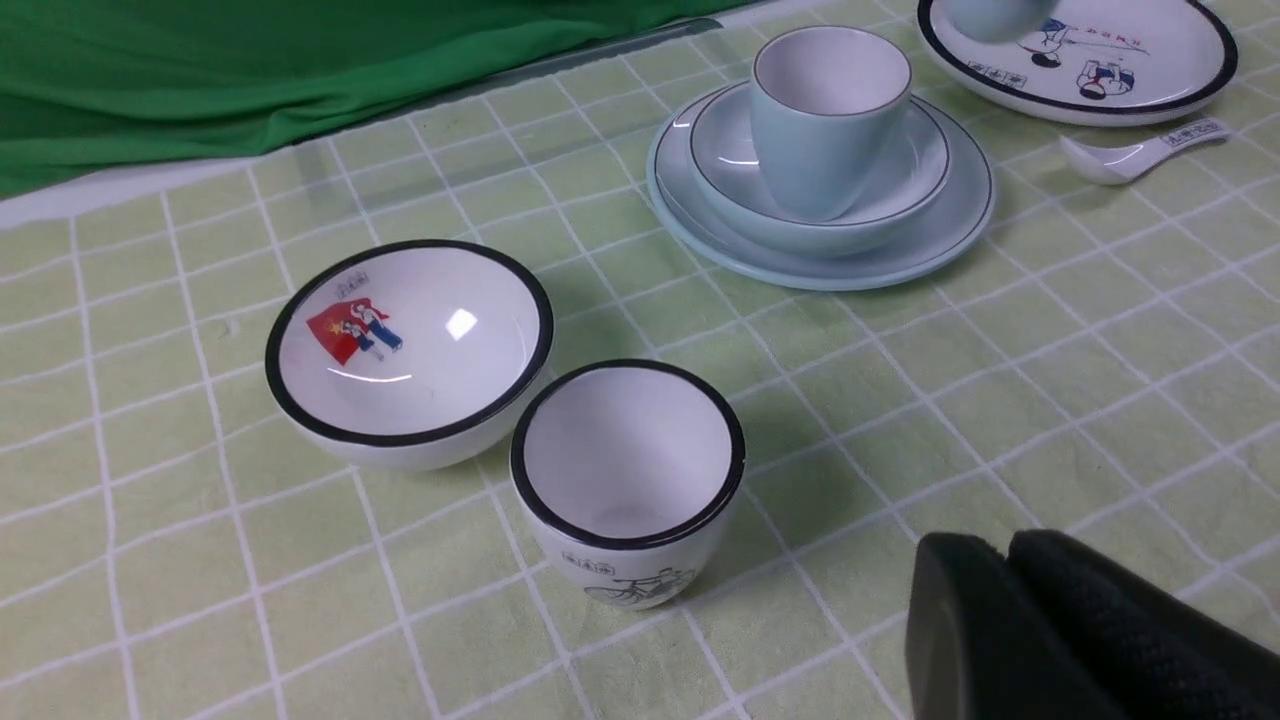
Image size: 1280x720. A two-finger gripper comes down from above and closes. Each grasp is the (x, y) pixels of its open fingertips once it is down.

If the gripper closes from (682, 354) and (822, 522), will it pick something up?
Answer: No

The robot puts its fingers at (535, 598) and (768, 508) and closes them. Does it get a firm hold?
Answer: Yes

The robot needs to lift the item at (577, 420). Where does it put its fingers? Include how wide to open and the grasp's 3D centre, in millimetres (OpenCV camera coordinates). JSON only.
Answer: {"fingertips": [[503, 513], [758, 503]], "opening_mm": 90, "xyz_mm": [-4, 49, 319]}

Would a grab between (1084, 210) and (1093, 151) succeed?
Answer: Yes

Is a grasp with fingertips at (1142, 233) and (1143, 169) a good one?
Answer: No

